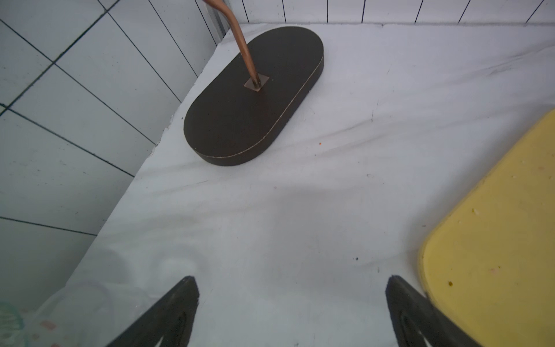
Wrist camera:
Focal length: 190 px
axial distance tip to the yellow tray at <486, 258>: 1.4 inches
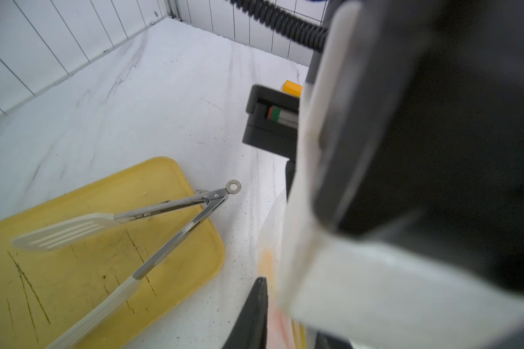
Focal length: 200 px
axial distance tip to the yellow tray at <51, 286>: 3.6 inches
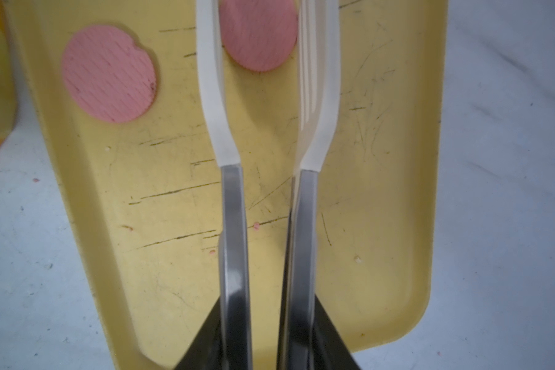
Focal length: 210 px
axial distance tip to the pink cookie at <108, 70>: 2.2 inches
